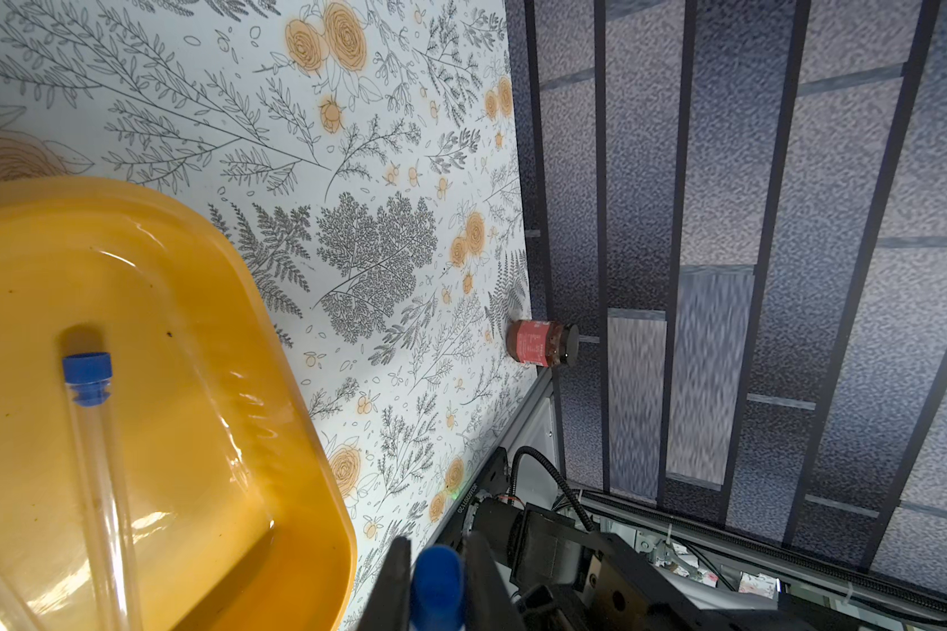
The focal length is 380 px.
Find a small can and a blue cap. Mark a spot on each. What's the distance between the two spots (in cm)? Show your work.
Small can: at (541, 343), depth ≈ 49.0 cm
Blue cap: at (440, 571), depth ≈ 8.5 cm
Difference in the image plane ≈ 14.4 cm
Depth difference = 49.0 - 8.5 = 40.5 cm
Total distance = √(difference in the image plane² + depth difference²) = √(14.4² + 40.5²) = 43.0 cm
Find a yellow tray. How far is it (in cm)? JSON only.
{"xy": [30, 271], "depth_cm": 15.4}
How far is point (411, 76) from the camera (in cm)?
33.1
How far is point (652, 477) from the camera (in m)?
0.67
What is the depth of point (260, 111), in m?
0.23
